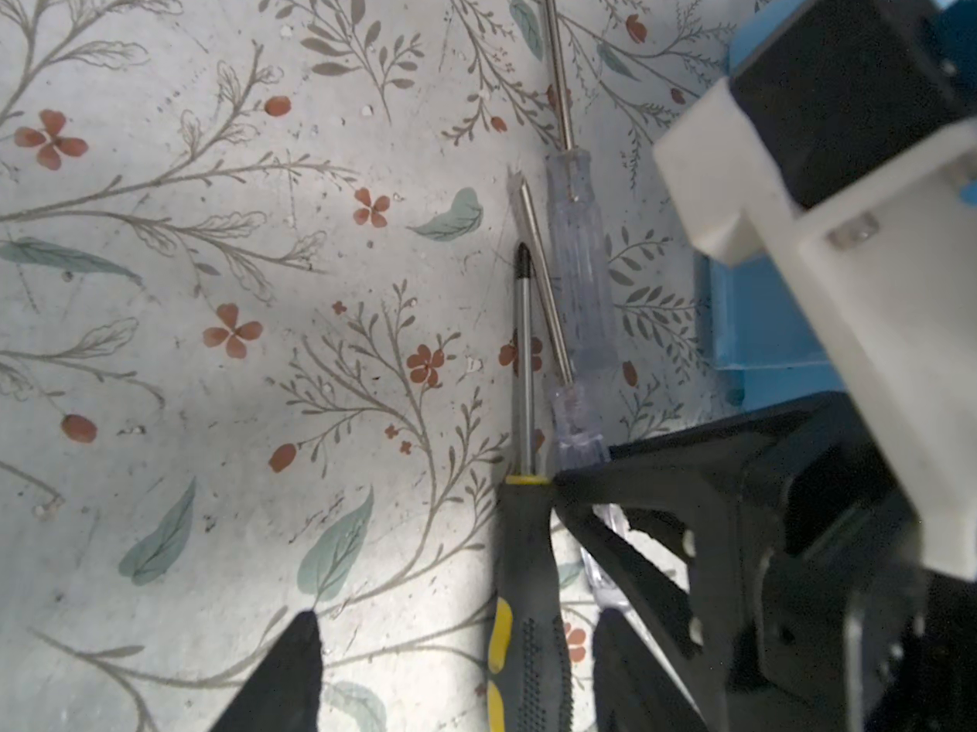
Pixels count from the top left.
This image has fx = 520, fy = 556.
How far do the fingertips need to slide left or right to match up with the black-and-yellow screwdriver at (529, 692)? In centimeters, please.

right: 2.2 centimeters

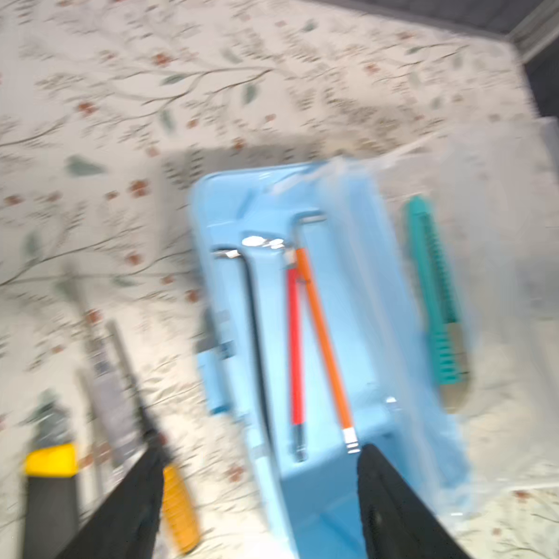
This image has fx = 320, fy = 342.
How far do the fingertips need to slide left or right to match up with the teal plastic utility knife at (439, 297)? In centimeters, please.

right: 14.0 centimeters

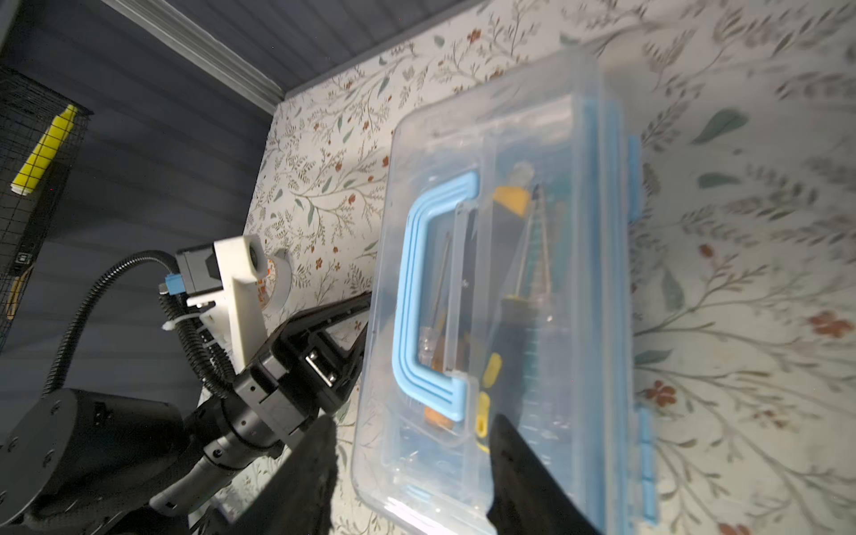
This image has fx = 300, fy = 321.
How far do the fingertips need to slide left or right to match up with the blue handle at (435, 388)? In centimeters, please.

right: 1.4 centimeters

